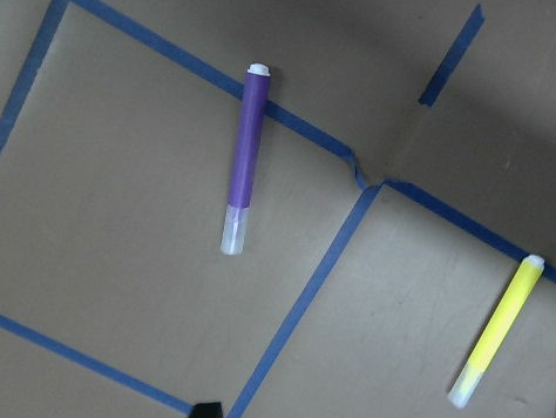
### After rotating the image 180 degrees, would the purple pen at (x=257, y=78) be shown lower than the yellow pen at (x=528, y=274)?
Yes

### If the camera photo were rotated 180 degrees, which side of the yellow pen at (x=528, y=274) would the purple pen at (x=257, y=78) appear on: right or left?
Right

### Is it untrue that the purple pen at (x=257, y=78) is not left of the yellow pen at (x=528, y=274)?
Yes

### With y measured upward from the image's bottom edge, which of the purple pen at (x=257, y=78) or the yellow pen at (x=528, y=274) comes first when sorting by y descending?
The purple pen

